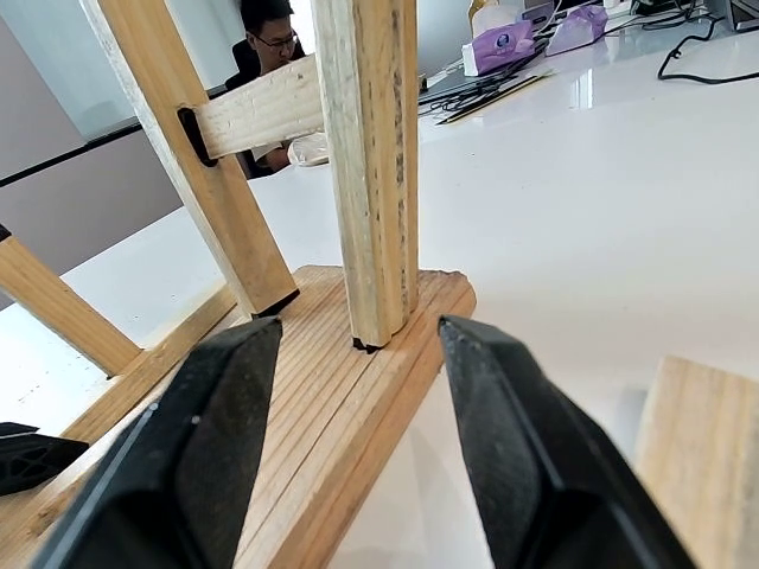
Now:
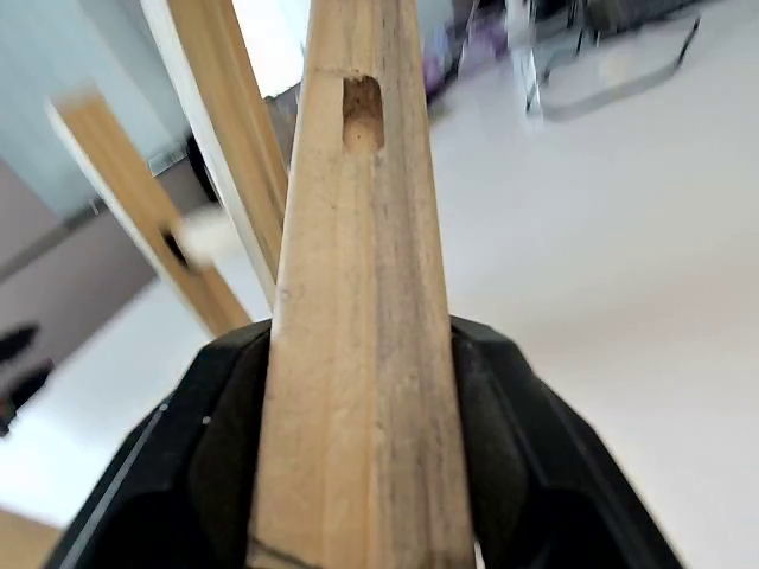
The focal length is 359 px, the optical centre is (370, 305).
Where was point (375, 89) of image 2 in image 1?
out of view
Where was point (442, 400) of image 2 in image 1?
moved
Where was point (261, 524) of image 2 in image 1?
moved
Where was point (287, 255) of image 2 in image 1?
moved
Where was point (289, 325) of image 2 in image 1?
moved
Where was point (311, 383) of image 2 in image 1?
moved
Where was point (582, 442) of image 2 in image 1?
on the gripper
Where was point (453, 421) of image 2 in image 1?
moved
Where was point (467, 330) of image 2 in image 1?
on the gripper
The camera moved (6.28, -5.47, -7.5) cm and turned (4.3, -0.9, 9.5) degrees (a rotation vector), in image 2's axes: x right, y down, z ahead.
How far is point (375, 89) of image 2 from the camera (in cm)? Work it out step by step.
In image 1: out of view, so can't triangulate
Estimated depth ≈ 10.8 cm
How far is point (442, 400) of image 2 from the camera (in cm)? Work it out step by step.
In image 1: it moved, so can't triangulate
Estimated depth ≈ 7.1 cm
